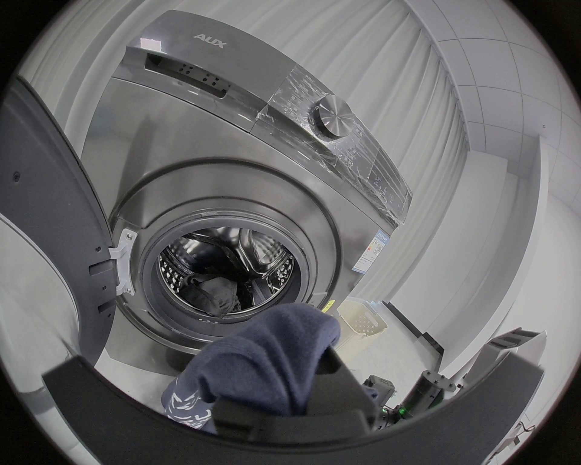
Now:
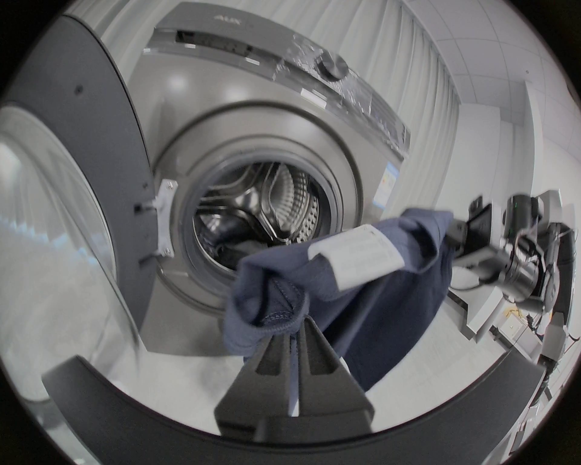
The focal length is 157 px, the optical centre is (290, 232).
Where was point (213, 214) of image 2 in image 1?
[190, 238]
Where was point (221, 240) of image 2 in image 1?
[196, 264]
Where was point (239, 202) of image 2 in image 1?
[219, 231]
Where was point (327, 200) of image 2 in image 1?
[298, 266]
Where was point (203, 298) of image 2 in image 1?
[162, 331]
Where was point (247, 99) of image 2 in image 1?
[220, 155]
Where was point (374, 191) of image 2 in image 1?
[356, 259]
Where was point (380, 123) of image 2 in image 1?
[378, 191]
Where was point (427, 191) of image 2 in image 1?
[419, 237]
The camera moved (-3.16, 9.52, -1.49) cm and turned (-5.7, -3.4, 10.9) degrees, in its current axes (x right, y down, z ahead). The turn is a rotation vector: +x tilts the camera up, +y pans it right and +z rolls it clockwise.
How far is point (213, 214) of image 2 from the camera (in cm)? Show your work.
In image 1: (190, 238)
Lens distortion: too large to triangulate
Depth by eye ≈ 51.8 cm
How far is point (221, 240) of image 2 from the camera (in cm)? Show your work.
In image 1: (196, 264)
Lens distortion: too large to triangulate
Depth by eye ≈ 57.3 cm
